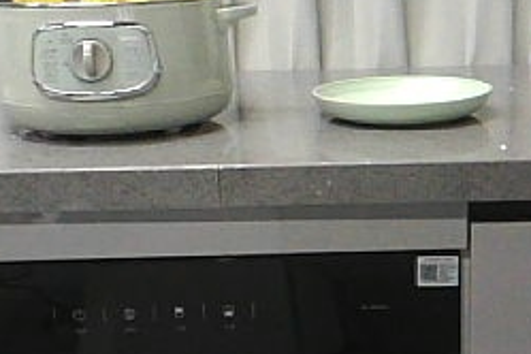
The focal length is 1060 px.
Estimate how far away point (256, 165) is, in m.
0.965
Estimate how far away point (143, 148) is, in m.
1.046
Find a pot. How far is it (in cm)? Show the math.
Location: (84, 69)
Endpoints: (108, 4), (112, 134)
Apparent size = sqrt((112 - 108)^2 + (134 - 4)^2) = 130 px
Real size: about 12.9 cm
Depth = focal length * real size / apparent size = 1060 * 12.9 / 130 = 105.2 cm
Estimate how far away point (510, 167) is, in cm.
94.7
